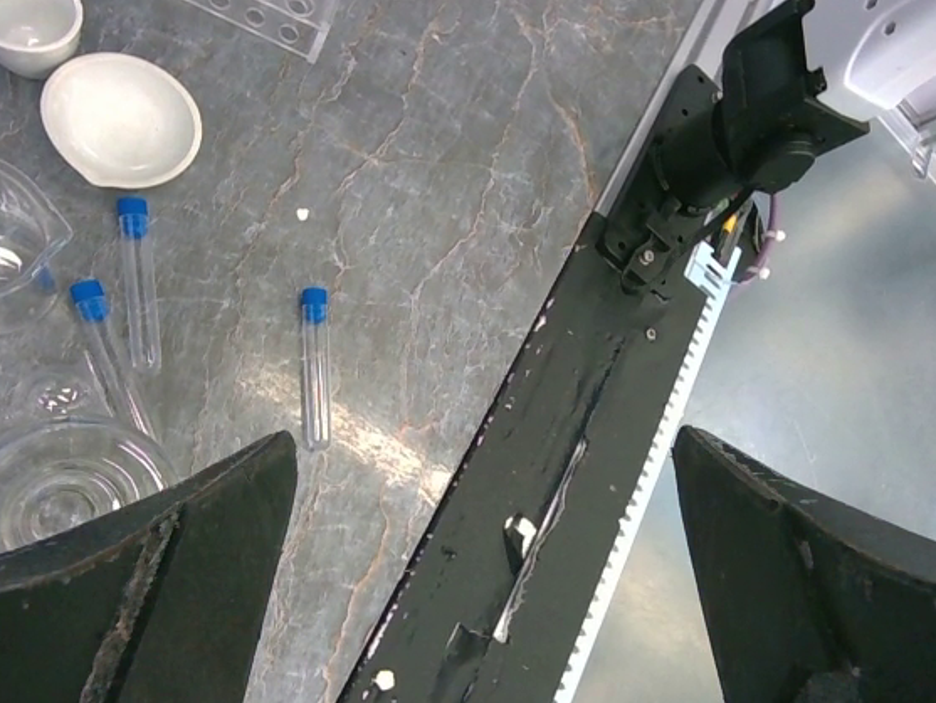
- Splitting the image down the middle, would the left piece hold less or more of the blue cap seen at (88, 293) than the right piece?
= more
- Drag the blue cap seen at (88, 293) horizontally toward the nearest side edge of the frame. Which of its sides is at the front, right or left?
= left
